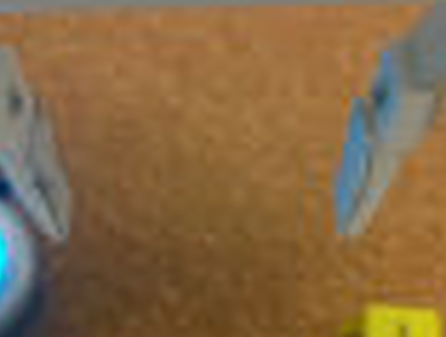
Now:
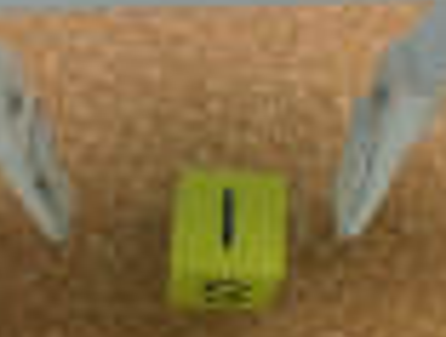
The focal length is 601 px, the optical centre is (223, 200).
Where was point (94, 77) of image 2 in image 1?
[269, 204]
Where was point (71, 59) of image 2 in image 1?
[251, 188]
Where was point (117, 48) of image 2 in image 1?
[283, 180]
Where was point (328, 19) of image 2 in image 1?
[435, 163]
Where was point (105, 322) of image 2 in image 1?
out of view
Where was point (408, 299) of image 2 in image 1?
out of view
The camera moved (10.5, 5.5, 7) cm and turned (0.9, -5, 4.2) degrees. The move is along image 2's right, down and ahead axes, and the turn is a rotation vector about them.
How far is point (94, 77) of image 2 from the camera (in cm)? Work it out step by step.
In image 1: (269, 204)
Lens distortion: small
Without the rotation = (269, 204) rotated by (-0.9, 5, -4.2) degrees = (323, 208)
Shift in x = 323 - 94 = 229 px
Pixels from centre = 323 - 223 = 100 px
Depth = (focal length × move right - pixels from centre × move ahead) / shift = (601 × 10.5 - 100 × 7) / 229 = (6310.5 - 700) / 229 = 5610.5 / 229 = 24.5 cm
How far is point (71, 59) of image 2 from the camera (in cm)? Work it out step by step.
In image 1: (251, 188)
Lens distortion: small
Without the rotation = (251, 188) rotated by (-0.9, 5, -4.2) degrees = (303, 193)
Shift in x = 303 - 71 = 232 px
Pixels from centre = 303 - 223 = 80 px
Depth = (focal length × move right - pixels from centre × move ahead) / shift = (601 × 10.5 - 80 × 7) / 232 = (6310.5 - 560) / 232 = 5750.5 / 232 = 24.8 cm
